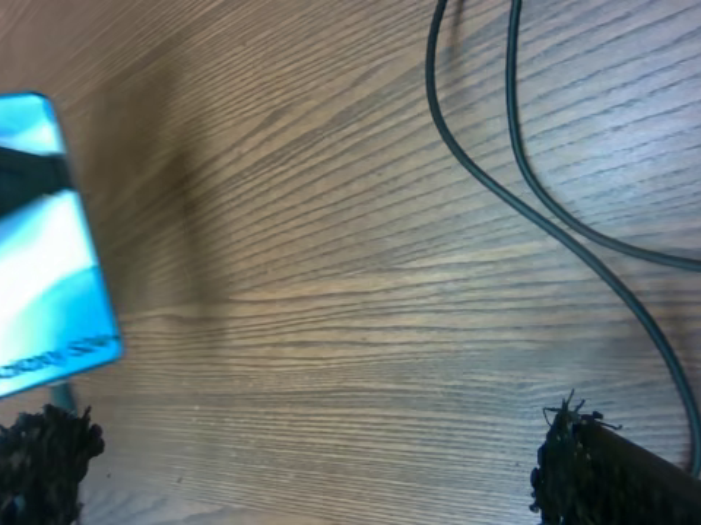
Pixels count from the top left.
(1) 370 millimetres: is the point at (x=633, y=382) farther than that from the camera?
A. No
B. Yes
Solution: A
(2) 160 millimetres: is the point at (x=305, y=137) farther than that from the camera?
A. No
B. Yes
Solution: B
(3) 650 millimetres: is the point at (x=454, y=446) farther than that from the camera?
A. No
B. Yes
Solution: A
